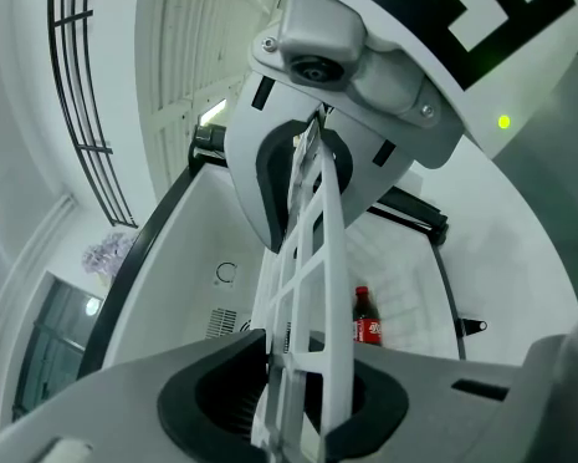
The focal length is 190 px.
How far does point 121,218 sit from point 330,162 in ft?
12.678

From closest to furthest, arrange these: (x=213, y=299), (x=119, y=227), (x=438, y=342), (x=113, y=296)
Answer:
(x=113, y=296)
(x=438, y=342)
(x=213, y=299)
(x=119, y=227)

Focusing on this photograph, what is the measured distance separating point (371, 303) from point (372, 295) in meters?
0.024

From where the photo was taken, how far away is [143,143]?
5.118 ft

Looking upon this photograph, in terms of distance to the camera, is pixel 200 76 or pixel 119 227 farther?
pixel 119 227

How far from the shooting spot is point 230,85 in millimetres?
3545

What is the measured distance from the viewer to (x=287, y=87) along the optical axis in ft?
0.251

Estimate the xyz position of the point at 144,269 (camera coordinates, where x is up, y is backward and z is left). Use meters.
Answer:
(-0.034, -0.145, 0.134)

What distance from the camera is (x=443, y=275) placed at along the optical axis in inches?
10.87

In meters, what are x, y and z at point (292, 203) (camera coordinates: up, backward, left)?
(0.020, -0.135, -0.003)

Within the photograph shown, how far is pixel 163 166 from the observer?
2.151 m

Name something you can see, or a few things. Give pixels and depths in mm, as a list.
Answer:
- bottle (367, 318): 357 mm
- shelf (307, 299): 94 mm

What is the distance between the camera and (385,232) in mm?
320

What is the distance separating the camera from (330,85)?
6.8 centimetres

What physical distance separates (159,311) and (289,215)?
182 mm

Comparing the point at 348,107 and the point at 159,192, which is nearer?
the point at 348,107

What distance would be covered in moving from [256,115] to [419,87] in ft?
0.242

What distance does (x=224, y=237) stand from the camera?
37.4 centimetres
